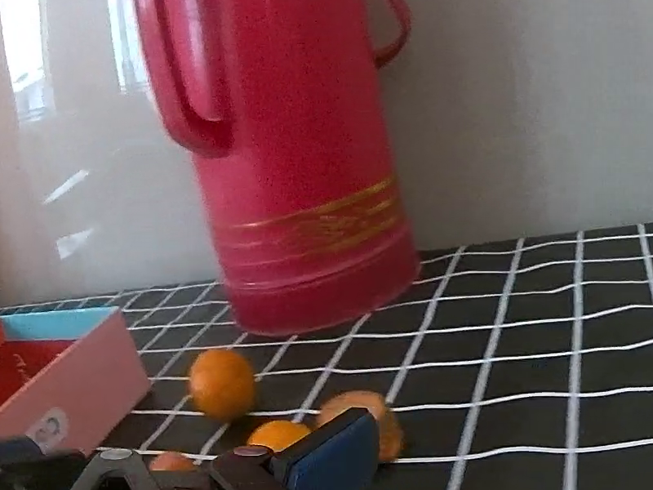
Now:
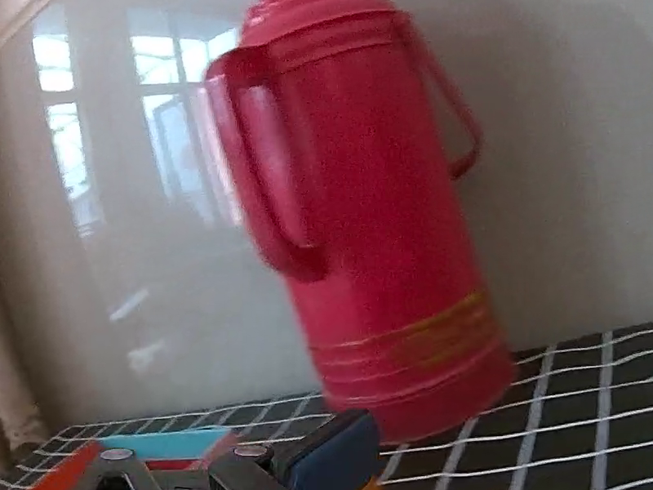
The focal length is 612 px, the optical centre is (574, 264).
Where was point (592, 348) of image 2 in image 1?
[502, 253]
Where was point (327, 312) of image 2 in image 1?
[229, 191]
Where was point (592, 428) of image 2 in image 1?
[484, 335]
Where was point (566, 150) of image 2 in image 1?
[500, 47]
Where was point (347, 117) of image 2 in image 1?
out of view
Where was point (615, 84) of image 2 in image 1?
out of view
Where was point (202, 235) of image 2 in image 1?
[127, 113]
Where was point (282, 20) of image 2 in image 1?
out of view
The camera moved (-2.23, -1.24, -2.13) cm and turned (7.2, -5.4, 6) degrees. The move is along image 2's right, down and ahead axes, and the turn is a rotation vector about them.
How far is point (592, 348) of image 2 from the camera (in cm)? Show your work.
Same point in image 1: (502, 253)
Lens distortion: small
Without the rotation = (502, 253) rotated by (-7.2, 5.4, -6) degrees = (563, 334)
Disparity in x = 563 - 592 = -29 px
Pixels from centre = 563 - 574 = -11 px
Depth = (focal length × move right - pixels from centre × move ahead) / disparity = (612 × (-2.23) - (-11) × (-2.13)) / (-29) = (-1364.76 - 23.43) / (-29) = -1388.19 / (-29) = 47.9 cm
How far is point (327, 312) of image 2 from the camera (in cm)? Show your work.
Same point in image 1: (229, 191)
Lens distortion: too large to triangulate
Depth by eye ≈ 38.2 cm
